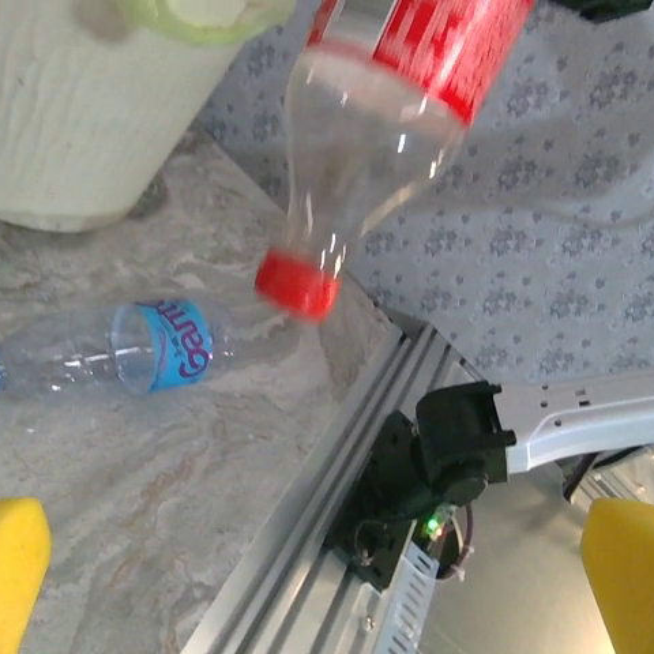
Q1. Suppose the blue label seen at [180, 330] is moved to where the red-labelled bottle seen at [391, 75] now sits. Which way does it go in the image, right or left?
A1. Right

Q2. If the blue label seen at [180, 330] is to end up where the red-labelled bottle seen at [391, 75] is now, must it go right or left in the camera view?
A2. Right

Q3. If the photo were rotated 90 degrees clockwise, which would be further right: the blue label seen at [180, 330] or the red-labelled bottle seen at [391, 75]?
A3. The red-labelled bottle

Q4. If the camera's view of one object were obstructed by the other after lining them up, which would be doing the obstructing, the red-labelled bottle seen at [391, 75] or the blue label seen at [180, 330]?
A4. The red-labelled bottle

